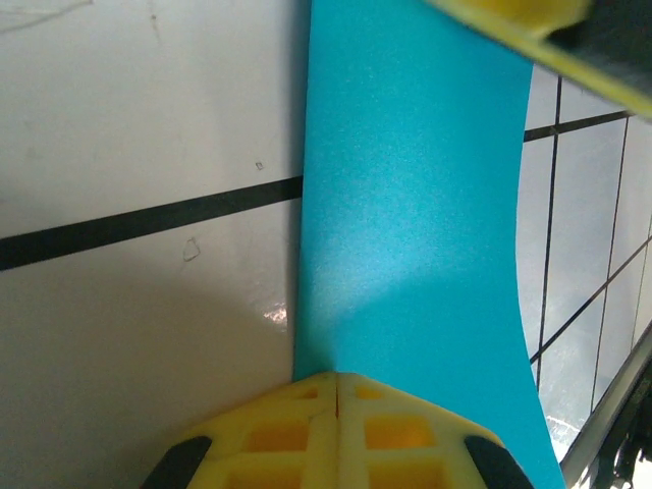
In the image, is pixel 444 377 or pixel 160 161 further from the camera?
pixel 444 377

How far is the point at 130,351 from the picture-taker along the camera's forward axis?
6.2 centimetres

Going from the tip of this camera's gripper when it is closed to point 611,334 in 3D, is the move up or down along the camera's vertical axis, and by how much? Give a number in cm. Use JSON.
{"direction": "down", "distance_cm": 2.7}

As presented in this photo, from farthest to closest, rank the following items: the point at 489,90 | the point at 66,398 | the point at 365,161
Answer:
the point at 489,90
the point at 365,161
the point at 66,398

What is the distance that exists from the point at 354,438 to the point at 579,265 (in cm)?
18.9

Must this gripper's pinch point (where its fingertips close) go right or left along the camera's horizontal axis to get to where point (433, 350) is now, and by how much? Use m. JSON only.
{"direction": "right", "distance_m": 0.029}

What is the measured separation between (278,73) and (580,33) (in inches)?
1.79

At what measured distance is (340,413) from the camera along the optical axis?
2.80 inches

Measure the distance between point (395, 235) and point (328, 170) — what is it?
0.084 ft

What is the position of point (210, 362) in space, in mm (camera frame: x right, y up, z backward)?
(-20, -21, -72)

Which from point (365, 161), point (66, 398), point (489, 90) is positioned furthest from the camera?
point (489, 90)

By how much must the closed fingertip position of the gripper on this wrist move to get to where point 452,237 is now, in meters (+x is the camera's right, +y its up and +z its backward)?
(0.034, 0.037, -0.018)

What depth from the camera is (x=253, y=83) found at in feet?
0.22

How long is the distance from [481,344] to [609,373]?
0.24 m

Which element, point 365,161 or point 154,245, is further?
point 365,161

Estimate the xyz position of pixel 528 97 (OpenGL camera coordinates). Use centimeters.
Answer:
(6.7, 4.9, -13.1)

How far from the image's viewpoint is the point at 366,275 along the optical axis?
0.301 feet

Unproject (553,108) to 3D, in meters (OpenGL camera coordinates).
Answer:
(0.087, 0.052, -0.151)

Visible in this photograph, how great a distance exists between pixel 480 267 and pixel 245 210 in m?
0.08

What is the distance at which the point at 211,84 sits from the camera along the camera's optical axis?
0.208 feet

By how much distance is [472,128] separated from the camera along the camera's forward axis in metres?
0.11

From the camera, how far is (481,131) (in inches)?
4.47

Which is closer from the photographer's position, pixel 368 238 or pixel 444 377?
pixel 368 238

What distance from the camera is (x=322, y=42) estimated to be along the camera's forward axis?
0.244ft

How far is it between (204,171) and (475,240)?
0.09 meters

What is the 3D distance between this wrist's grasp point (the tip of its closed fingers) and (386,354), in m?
0.02

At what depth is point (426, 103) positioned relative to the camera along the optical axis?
0.10m
